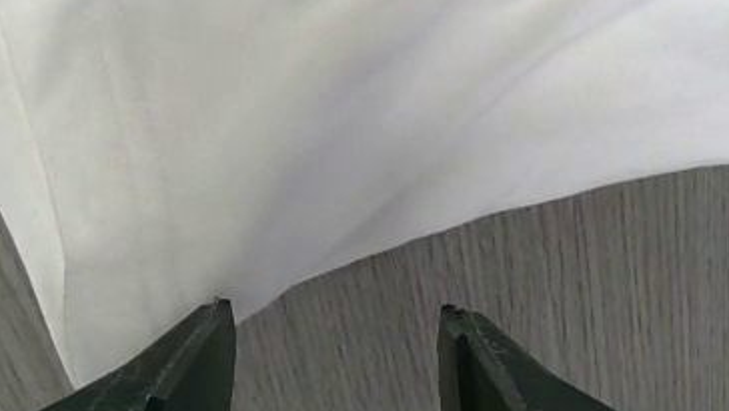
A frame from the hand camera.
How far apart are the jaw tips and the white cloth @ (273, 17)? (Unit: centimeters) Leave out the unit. 6.3
